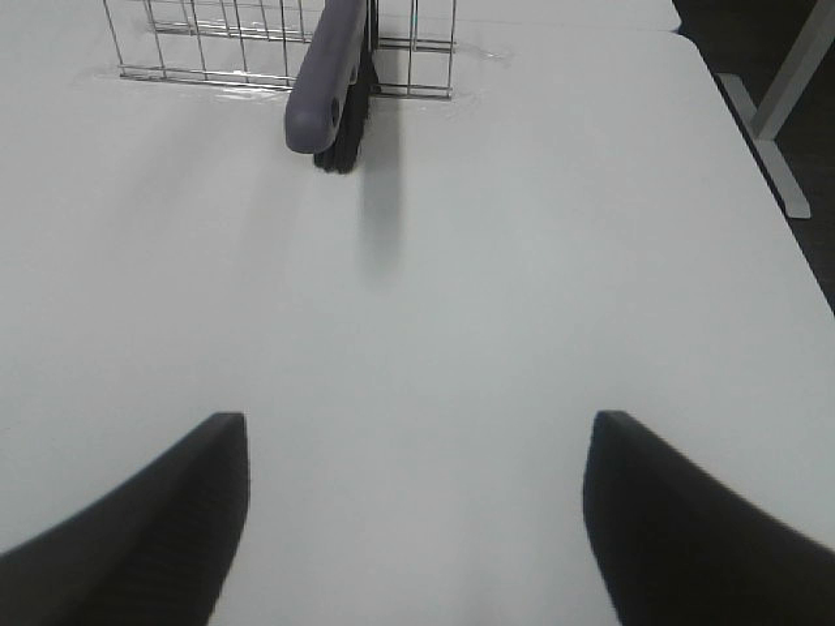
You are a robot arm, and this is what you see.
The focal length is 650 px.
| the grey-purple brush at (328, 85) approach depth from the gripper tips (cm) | 28 |
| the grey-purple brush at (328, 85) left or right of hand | left |
